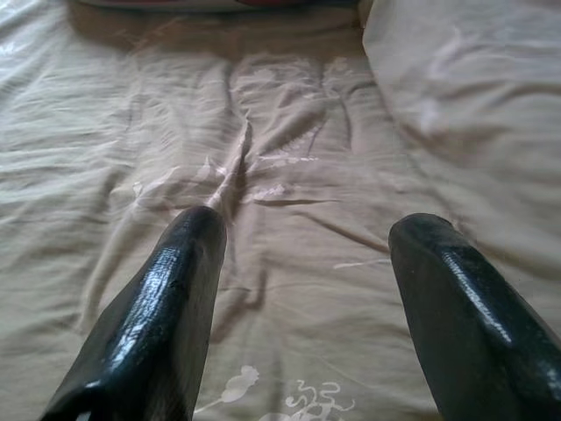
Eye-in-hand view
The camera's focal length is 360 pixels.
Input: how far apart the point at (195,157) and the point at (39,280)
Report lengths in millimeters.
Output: approx 191 millimeters
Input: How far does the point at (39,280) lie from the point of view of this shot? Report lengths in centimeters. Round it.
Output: Its depth is about 30 centimeters.
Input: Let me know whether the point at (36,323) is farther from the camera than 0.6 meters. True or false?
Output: false
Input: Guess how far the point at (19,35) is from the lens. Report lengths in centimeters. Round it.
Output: It's roughly 57 centimeters from the lens.
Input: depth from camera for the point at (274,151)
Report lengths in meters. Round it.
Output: Depth: 0.41 meters.
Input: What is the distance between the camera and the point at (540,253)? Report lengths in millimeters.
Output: The depth is 297 millimeters.
